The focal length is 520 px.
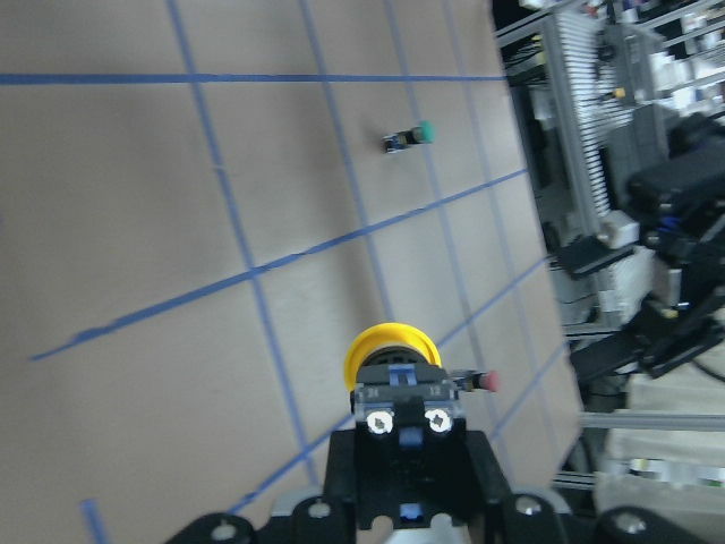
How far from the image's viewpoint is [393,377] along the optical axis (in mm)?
159

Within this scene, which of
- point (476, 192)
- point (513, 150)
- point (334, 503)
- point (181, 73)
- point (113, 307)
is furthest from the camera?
point (513, 150)

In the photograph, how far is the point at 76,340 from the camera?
468 millimetres

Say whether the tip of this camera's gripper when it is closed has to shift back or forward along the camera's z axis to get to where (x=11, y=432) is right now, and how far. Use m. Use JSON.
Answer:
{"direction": "forward", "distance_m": 0.258}

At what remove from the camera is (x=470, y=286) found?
100.2 cm

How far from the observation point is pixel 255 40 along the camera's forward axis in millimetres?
669

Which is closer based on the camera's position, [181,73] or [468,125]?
[181,73]

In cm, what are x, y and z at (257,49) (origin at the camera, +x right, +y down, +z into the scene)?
(-14.1, -28.4, 67.0)

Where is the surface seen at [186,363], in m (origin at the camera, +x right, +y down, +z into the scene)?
(-0.189, 0.096, 0.547)

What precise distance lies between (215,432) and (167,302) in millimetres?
149

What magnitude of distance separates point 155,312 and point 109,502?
0.584 ft

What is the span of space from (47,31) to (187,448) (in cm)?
42.3

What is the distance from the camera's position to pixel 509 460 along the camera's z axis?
40.25 inches

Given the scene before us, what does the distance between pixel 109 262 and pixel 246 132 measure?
0.773 feet

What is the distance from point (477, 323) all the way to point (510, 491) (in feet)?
2.960

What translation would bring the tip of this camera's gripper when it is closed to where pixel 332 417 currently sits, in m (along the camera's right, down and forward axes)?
(-0.058, 0.134, 0.528)

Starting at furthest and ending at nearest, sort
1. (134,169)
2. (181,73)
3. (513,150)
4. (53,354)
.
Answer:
1. (513,150)
2. (181,73)
3. (134,169)
4. (53,354)

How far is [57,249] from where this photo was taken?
0.467 meters

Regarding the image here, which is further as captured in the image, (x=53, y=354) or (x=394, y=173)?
(x=394, y=173)

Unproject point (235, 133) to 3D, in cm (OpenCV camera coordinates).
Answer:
(-15.9, -16.5, 62.8)

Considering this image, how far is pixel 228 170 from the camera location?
61.5 cm

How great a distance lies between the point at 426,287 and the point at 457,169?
27.9 centimetres

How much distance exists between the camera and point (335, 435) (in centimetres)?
15.4

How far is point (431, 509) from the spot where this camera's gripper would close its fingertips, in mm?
28

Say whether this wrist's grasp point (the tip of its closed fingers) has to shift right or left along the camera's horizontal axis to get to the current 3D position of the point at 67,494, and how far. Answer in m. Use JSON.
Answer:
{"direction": "left", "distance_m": 0.268}

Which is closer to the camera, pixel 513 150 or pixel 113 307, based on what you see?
pixel 113 307

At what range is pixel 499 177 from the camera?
115.6 cm
